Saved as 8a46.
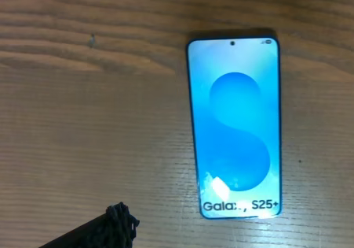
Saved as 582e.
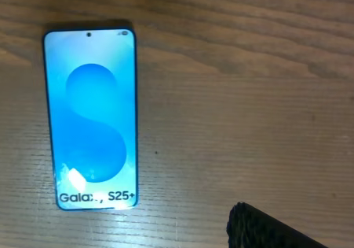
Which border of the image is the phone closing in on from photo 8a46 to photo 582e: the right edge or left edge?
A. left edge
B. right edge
A.
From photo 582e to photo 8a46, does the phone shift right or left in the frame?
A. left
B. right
B.
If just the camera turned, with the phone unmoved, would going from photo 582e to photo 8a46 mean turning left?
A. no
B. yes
B.
